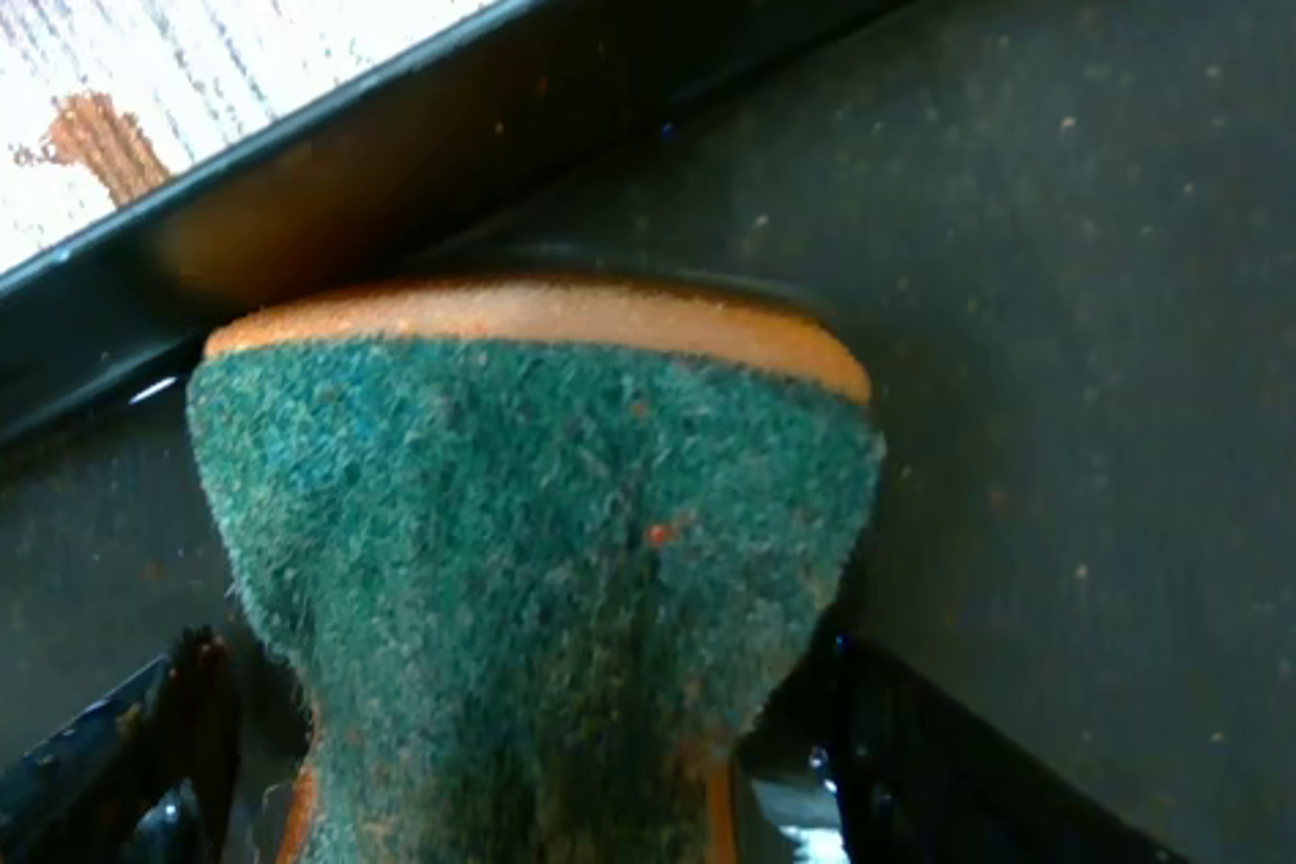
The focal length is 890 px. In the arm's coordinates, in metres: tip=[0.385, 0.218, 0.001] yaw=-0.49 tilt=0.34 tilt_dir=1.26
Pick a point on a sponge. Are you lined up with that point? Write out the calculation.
Sponge: pixel (540, 520)
Where the gripper would land: (522, 688)
Gap right in the picture ≈ 0.002 m
Gap up in the picture ≈ 0.024 m
Picture right, in the arm's axes = (cos(yaw), sin(yaw)) = (cos(-0.49), sin(-0.49)) = (0.882, -0.471)
Picture up, in the arm's axes = (-sin(yaw), cos(yaw)) = (0.471, 0.882)
Move = gap right × picture right + gap up × picture up = 0.002 × (0.882, -0.471) + 0.024 × (0.471, 0.882) = (0.013, 0.020) m
New position = tip + move = (0.385, 0.218) + (0.013, 0.020) = (0.398, 0.238) m
Distance to move = √(0.013² + 0.020²) = 0.024 m
Lined up (within 0.02 m)? 0.024 ≥ 0.02, so no
